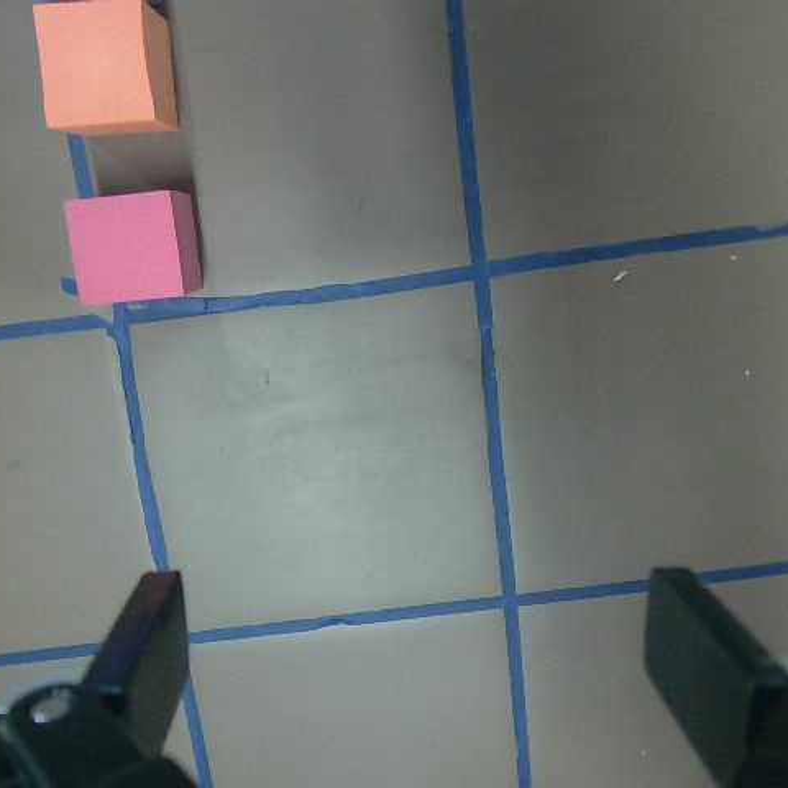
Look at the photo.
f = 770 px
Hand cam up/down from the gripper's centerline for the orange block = up
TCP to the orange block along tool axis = 11 inches
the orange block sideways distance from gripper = 6 inches left
